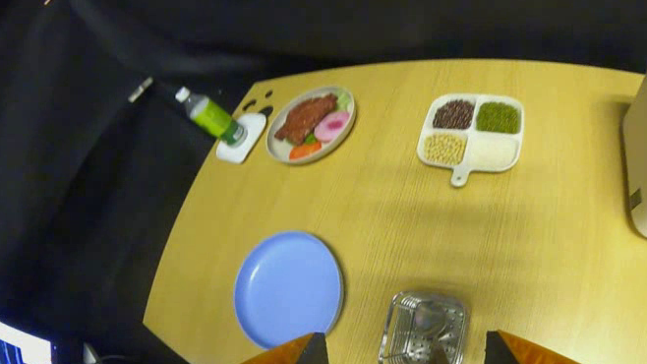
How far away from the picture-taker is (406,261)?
0.400 m

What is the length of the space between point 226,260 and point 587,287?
57.2 centimetres

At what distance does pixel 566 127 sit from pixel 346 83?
0.467 meters

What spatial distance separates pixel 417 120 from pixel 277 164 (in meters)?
0.285

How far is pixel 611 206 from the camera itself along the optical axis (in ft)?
0.939

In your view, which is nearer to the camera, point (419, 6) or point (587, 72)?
point (587, 72)

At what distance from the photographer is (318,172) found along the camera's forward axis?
1.876 feet

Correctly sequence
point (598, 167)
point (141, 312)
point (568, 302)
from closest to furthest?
point (568, 302) < point (598, 167) < point (141, 312)

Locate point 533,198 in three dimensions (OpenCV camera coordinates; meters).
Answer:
(0.269, 0.019, 0.353)

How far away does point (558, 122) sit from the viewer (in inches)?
15.21

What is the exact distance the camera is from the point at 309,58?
75.9 cm

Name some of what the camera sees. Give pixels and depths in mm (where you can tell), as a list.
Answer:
- round blue plate (289, 288): 462 mm
- round wooden table (558, 244): 304 mm
- clear wire cutlery holder (423, 333)

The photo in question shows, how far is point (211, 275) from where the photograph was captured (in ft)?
1.853

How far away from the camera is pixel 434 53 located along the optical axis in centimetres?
61.3

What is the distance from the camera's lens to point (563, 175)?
0.344 m

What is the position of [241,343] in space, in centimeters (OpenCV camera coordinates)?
(-15.2, 28.9, 45.4)

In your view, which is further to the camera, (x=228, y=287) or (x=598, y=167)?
(x=228, y=287)

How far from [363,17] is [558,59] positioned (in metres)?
0.409
